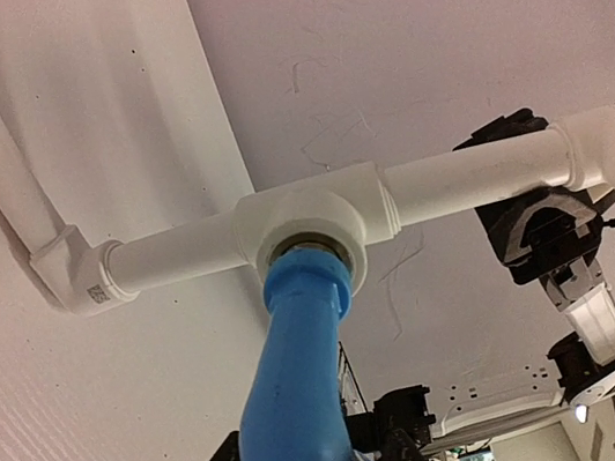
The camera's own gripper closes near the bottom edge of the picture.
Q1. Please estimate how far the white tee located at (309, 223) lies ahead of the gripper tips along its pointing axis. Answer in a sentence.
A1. Moving straight along its axis, the tool tip reaches the level of the white tee located at (309, 223) after 5.6 centimetres.

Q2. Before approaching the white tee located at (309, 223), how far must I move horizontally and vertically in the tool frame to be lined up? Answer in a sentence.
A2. The in-plane displacement from the gripper axis to the white tee located at (309, 223) amounts to 0.5 centimetres left and 3.8 centimetres up.

